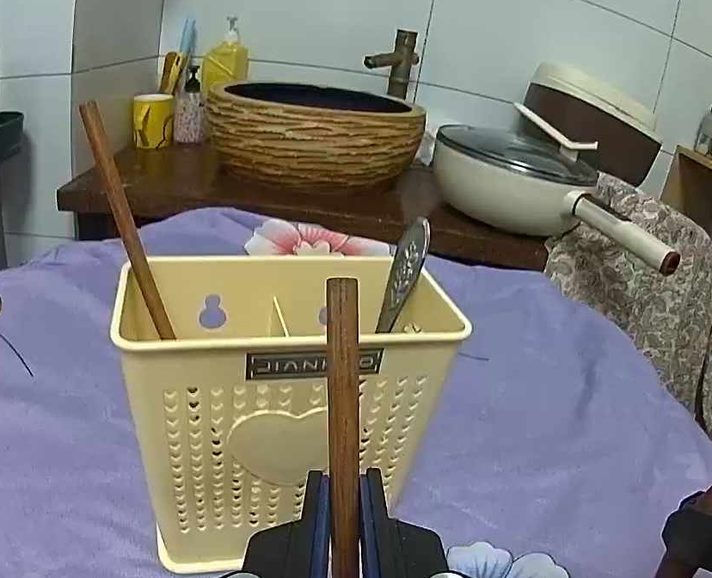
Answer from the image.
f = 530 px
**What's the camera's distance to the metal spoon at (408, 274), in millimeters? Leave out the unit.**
257

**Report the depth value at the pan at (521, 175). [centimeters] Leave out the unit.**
73.9

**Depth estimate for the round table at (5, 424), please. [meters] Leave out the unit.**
0.306

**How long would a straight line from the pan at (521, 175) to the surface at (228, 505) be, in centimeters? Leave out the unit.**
65.1

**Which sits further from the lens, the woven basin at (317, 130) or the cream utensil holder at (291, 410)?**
woven basin

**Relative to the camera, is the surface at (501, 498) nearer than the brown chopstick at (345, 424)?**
No.

